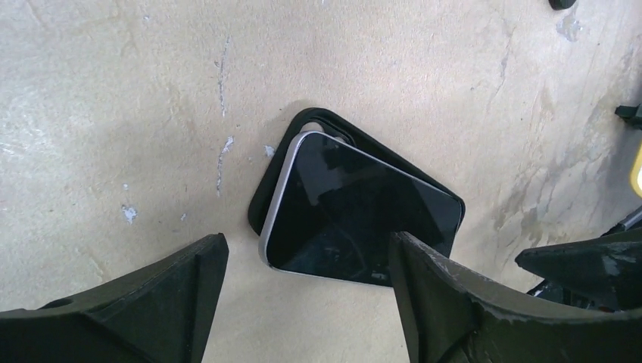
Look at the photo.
Should you shift left or right to be lined up with the black phone case at (338, 128)? Tell me briefly. -> Right, that's it.
In the direction the gripper is pointing, how far off is the black phone case at (338, 128)? No need to be exact. Tell me briefly. -> Estimated 6 cm.
